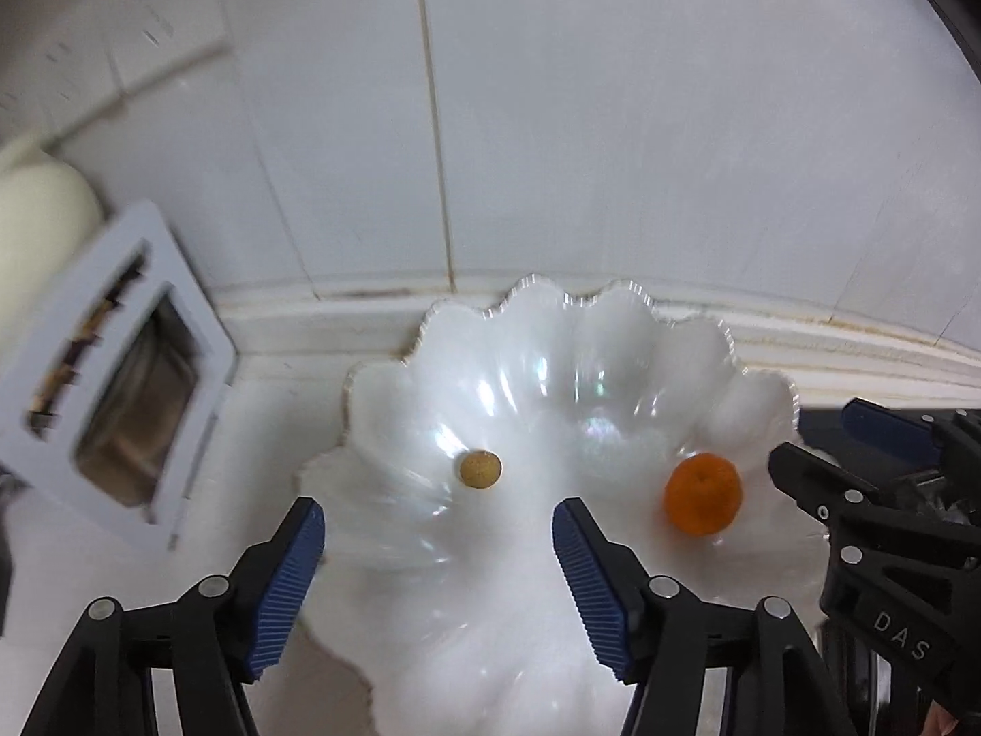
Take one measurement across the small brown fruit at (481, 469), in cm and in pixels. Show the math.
True span ≈ 2.7 cm
Edges: (455, 469), (502, 469)
Apparent span = 502 - 455 = 47 px
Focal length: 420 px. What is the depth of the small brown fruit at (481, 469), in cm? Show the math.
Distance = focal length * true span / apparent span = 420 * 2.7 / 47 = 24.1 cm
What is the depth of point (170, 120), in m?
0.182
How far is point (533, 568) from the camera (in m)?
0.211
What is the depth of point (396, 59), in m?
0.163
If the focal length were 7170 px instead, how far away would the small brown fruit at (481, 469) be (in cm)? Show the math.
Distance = focal length * true span / apparent span = 7170 * 2.7 / 47 = 411.9 cm
